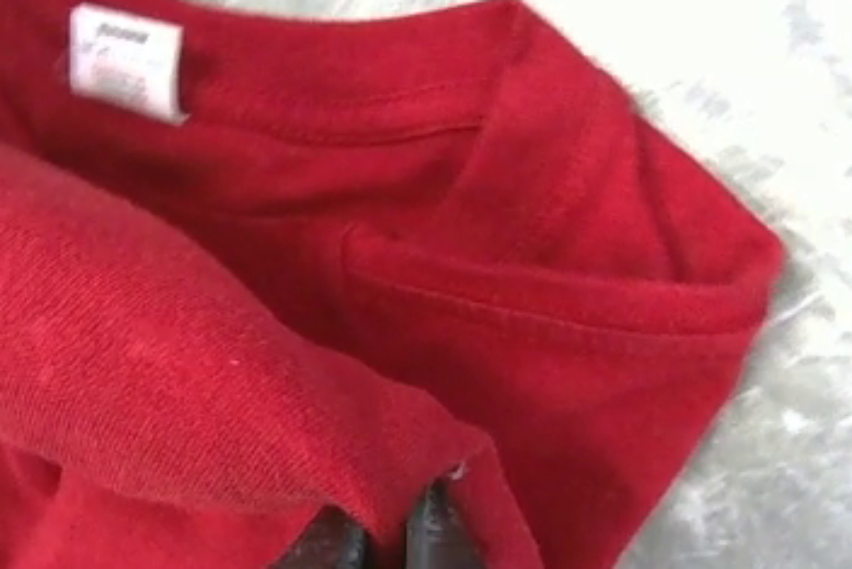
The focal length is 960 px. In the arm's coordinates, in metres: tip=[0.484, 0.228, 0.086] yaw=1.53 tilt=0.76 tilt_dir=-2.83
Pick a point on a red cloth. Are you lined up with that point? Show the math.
Red cloth: at (30, 359)
Going straight down, the gripper lands at: (488, 424)
Offset right in the picture ≈ -0.048 m
Offset up in the picture ≈ 0.023 m
Picture right, in the arm's axes = (cos(yaw), sin(yaw)) = (cos(1.53), sin(1.53)) = (0.041, 0.999)
Picture up, in the arm's axes = (-sin(yaw), cos(yaw)) = (-0.999, 0.041)
Move = offset right * picture right + offset up * picture up = -0.048 * (0.041, 0.999) + 0.023 * (-0.999, 0.041) = (-0.025, -0.047) m
New position = tip + move = (0.484, 0.228) + (-0.025, -0.047) = (0.459, 0.181) m
Length of the move = sqrt((-0.025)^2 + (-0.047)^2) = 0.053 m
Lined up (within 0.02 m)? 0.053 >= 0.02, so no
